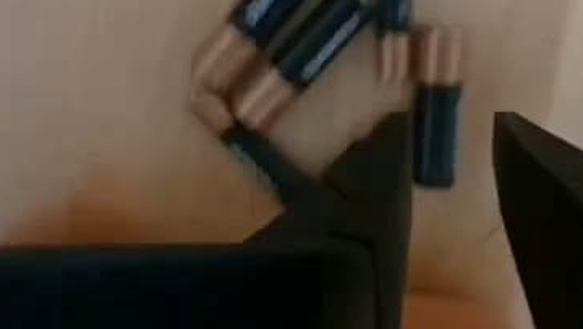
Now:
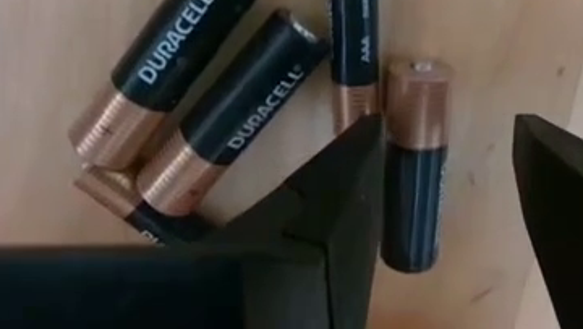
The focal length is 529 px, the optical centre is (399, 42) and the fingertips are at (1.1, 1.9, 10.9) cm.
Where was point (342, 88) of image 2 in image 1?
[384, 41]
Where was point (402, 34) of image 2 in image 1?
[428, 8]
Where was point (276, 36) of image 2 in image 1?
out of view
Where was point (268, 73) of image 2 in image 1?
[334, 22]
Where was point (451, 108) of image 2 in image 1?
[467, 55]
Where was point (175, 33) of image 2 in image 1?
out of view
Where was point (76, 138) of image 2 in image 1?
[195, 63]
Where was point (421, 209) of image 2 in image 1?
[443, 133]
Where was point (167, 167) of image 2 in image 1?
[258, 92]
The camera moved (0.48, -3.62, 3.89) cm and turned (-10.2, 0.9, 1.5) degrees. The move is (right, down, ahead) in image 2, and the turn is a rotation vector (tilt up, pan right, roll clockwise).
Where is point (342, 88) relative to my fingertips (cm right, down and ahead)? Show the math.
Same point in image 1: (384, 41)
Lens distortion: small
Without the rotation = (384, 41) rotated by (10.2, -0.9, -1.5) degrees = (374, -54)
Disparity in y = -54 - 88 = -142 px
Pixels from centre = -54 - 42 = -96 px
Depth = (focal length * move down - pixels from centre * move ahead) / disparity = (529 * (-3.62) - (-96) * 3.89) / (-142) = (-1914.98 - (-373.44)) / (-142) = -1541.54 / (-142) = 10.9 cm
Right of the camera = (x - centre x) * depth / focal length = (342 - 399) * 10.9 / 529 = -1.2 cm
Down from the camera = (y - centre y) * depth / focal length = (88 - 42) * 10.9 / 529 = 0.9 cm
From the fingertips = (right, down, depth) - fingertips = (-1.2, 0.9, 10.9) - (1.1, 1.9, 10.9) = (-2.3, -1.0, 0.0) cm
Between the fingers? maybe
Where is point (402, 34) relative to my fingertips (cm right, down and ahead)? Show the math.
Same point in image 1: (428, 8)
Lens distortion: small
Without the rotation = (428, 8) rotated by (10.2, -0.9, -1.5) degrees = (418, -89)
Disparity in y = -89 - 34 = -123 px
Pixels from centre = -89 - 42 = -131 px
Depth = (focal length * move down - pixels from centre * move ahead) / disparity = (529 * (-3.62) - (-131) * 3.89) / (-123) = (-1914.98 - (-509.59)) / (-123) = -1405.39 / (-123) = 11.4 cm
Right of the camera = (x - centre x) * depth / focal length = (402 - 399) * 11.4 / 529 = 0.1 cm
Down from the camera = (y - centre y) * depth / focal length = (34 - 42) * 11.4 / 529 = -0.2 cm
From the fingertips = (right, down, depth) - fingertips = (0.1, -0.2, 11.4) - (1.1, 1.9, 10.9) = (-1.0, -2.1, 0.5) cm
Between the fingers? maybe
